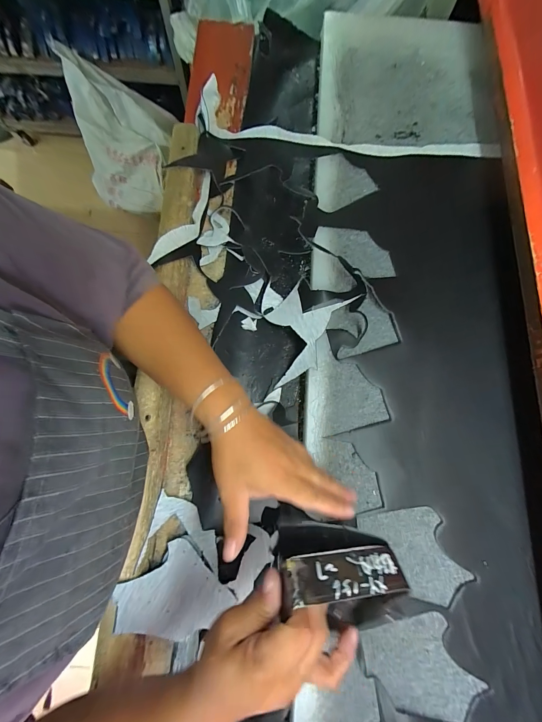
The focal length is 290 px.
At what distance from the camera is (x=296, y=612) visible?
221 mm

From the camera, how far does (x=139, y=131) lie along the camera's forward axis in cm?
120.8

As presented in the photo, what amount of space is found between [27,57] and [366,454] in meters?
1.739

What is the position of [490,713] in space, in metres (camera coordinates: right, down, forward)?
(0.247, 0.398, 0.327)

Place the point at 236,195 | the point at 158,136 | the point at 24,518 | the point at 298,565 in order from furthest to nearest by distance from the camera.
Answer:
the point at 158,136
the point at 236,195
the point at 298,565
the point at 24,518

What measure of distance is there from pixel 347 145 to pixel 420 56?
0.247m

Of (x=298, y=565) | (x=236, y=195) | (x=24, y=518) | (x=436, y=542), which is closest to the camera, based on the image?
(x=24, y=518)

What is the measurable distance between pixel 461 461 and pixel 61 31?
1860 mm

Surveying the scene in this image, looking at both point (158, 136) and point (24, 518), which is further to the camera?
point (158, 136)

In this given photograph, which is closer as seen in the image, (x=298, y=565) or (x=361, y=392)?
(x=298, y=565)

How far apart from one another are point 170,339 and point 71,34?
5.232 ft

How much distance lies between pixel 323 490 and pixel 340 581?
0.074 meters

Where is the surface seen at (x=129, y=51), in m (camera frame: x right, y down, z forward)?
(-0.534, -1.171, 1.098)

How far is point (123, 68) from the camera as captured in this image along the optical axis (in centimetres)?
109.2

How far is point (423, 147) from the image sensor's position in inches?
19.43

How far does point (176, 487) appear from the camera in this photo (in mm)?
389

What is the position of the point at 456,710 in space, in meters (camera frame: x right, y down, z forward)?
(0.210, 0.396, 0.330)

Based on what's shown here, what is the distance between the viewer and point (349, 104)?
530 mm

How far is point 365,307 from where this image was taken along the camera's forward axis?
1.422 feet

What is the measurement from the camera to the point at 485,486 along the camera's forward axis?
15.31 inches

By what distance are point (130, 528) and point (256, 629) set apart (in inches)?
5.17

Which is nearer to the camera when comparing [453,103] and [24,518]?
[24,518]

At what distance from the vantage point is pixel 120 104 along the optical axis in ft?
3.789
